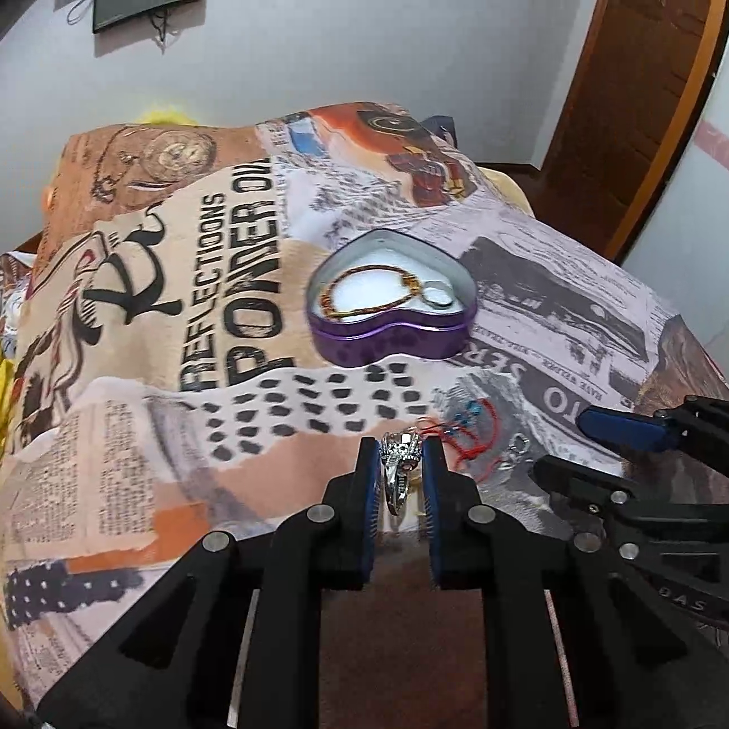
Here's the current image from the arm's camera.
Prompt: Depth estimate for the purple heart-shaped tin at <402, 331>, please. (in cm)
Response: About 18.9 centimeters

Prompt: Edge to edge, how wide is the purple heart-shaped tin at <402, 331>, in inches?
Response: About 3.9 inches

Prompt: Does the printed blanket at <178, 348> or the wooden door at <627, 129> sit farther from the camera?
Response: The wooden door

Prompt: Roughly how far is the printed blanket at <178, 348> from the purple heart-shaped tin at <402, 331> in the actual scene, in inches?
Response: About 5.4 inches

